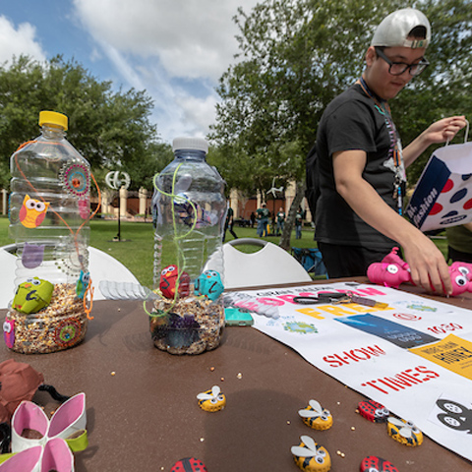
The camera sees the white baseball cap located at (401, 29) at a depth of 4 feet.
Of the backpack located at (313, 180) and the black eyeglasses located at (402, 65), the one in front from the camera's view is the black eyeglasses.
